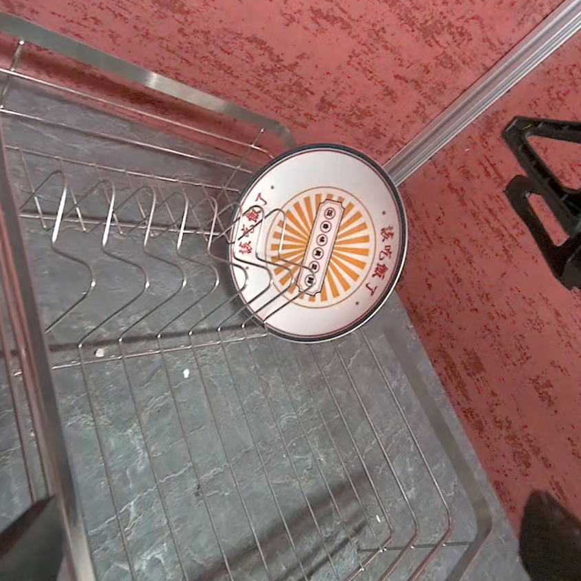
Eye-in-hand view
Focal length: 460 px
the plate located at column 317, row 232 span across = 17.7 cm
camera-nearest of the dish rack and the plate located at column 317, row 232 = the dish rack
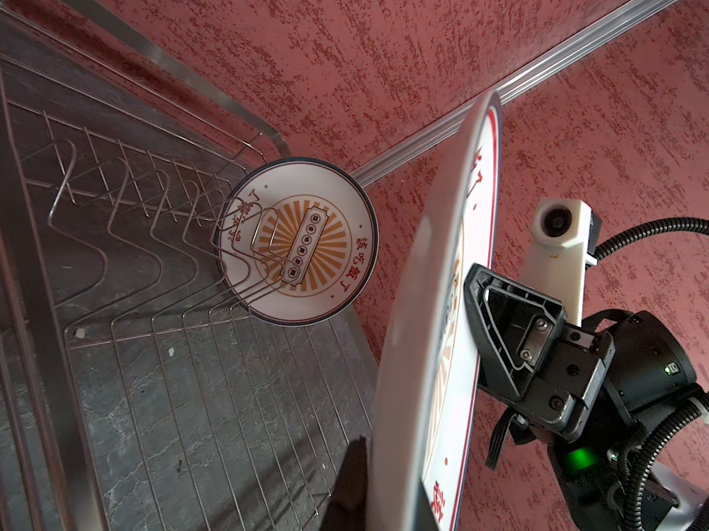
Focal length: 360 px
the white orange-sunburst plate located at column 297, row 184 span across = 17.5 cm
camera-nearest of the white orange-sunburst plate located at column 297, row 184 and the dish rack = the dish rack
